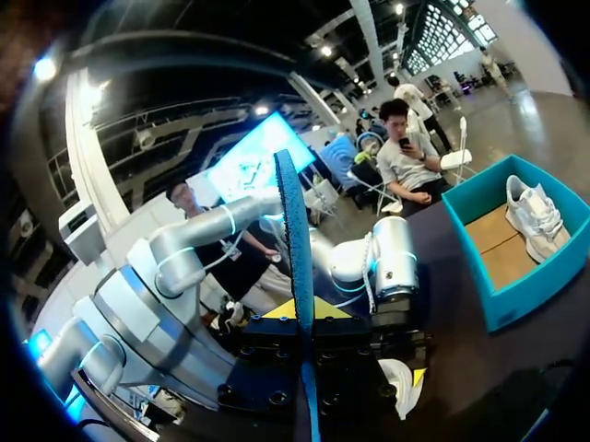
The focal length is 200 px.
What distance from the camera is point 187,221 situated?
1.553 ft

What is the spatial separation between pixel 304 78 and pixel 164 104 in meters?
4.057

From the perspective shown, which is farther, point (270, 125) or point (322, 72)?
point (322, 72)

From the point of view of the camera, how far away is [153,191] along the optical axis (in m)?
3.183

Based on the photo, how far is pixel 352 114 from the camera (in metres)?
5.276

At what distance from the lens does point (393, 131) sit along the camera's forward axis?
114.3cm

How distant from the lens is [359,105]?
17.694 ft

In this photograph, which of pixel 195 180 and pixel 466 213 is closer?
pixel 466 213

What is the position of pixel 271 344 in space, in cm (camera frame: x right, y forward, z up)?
(-1.6, 7.4, -5.3)

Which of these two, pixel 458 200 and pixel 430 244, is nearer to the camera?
pixel 458 200

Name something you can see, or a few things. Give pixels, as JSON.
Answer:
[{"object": "insole", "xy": [295, 221]}]

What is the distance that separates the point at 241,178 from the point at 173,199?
0.874 meters

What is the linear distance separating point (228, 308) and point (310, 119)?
5.600 meters

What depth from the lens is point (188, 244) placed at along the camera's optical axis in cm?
45.6

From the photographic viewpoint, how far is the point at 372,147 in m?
2.599

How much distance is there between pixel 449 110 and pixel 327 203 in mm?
4867

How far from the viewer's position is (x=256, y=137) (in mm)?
1749

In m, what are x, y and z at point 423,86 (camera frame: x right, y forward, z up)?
(3.546, 3.976, 4.312)
